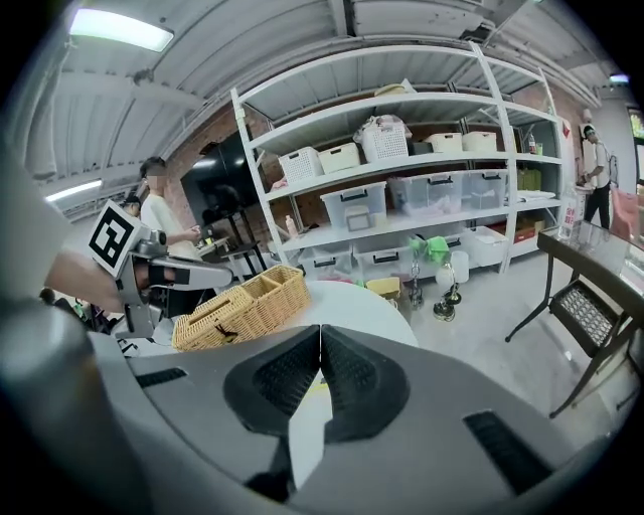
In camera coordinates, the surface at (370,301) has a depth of 33.8 cm.
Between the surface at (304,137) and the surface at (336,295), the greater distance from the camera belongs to the surface at (304,137).
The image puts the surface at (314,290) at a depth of 43.3 cm.
